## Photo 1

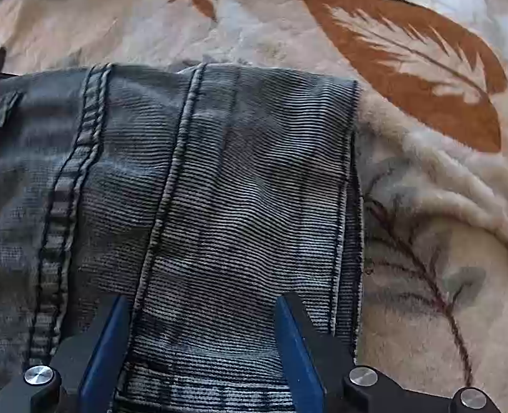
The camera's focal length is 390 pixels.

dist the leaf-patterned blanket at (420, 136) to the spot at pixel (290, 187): 8.8cm
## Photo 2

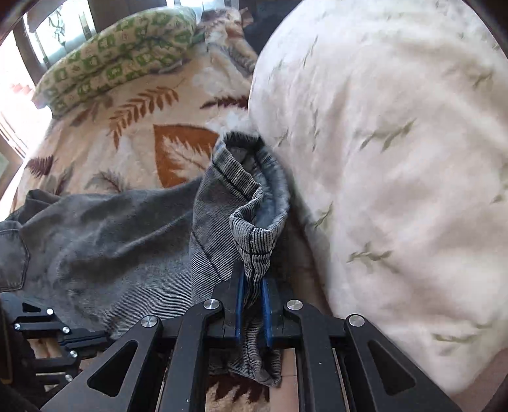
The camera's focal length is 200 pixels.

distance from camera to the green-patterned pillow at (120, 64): 32.0cm
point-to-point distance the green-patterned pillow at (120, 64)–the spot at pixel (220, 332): 57.3cm
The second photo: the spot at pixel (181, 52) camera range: 35.7cm
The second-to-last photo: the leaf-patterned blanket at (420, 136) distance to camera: 17.5cm
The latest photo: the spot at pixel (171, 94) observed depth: 31.5cm
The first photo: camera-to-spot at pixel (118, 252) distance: 11.3cm
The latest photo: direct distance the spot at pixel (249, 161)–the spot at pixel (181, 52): 42.9cm
